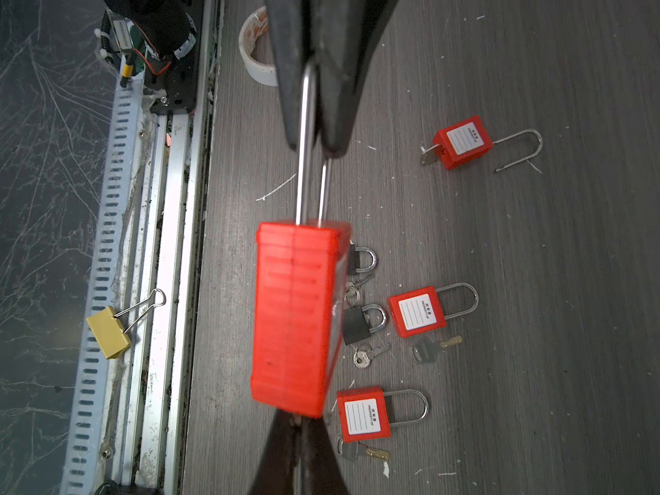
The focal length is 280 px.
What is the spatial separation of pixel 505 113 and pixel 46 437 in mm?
628

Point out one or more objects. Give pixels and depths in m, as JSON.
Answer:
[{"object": "yellow binder clip", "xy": [109, 334], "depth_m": 0.281}, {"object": "silver key", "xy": [366, 356], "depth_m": 0.297}, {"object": "dark-headed key", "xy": [430, 346], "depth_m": 0.302}, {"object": "open red lock", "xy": [463, 141], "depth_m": 0.319}]

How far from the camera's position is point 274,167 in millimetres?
338

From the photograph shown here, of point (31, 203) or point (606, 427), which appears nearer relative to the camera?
point (606, 427)

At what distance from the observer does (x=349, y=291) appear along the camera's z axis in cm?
30.8

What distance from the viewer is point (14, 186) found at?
32.7 cm

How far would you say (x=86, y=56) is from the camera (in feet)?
1.182

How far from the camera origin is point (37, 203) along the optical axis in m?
0.323

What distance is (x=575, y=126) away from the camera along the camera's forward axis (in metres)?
0.345

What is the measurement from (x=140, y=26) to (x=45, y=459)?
1.546ft

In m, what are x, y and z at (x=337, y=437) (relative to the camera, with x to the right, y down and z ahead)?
(0.006, 0.182, 0.284)

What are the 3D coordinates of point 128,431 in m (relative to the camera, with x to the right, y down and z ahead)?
(-0.222, 0.190, 0.279)

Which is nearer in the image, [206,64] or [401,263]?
[401,263]

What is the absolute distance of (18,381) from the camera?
0.284m

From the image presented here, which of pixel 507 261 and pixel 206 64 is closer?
pixel 507 261

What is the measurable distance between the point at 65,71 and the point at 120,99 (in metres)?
0.104

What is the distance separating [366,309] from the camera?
300mm

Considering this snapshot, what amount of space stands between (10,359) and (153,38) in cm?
40.2
